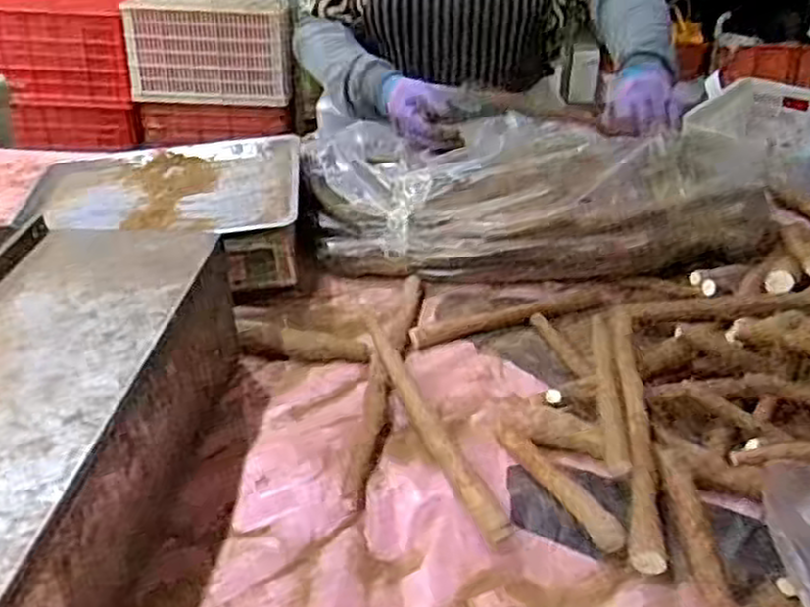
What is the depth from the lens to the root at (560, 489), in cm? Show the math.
Edge pixels: (499, 420), (623, 550)
Real span parallel to the image plane: about 15.5 cm
Span in pixels = sqrt((623 - 499)^2 + (550 - 420)^2) = 180 px
Focal length: about 780 px
Distance = focal length * real span / span in pixels = 780 * 15.5 / 180 = 67.2 cm
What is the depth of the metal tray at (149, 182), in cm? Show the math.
Edge pixels: (29, 206), (299, 179)
Real span parallel to the image plane: about 33.2 cm
Span in pixels = sqrt((299 - 29)^2 + (206 - 179)^2) = 271 px
Distance = focal length * real span / span in pixels = 780 * 33.2 / 271 = 95.6 cm
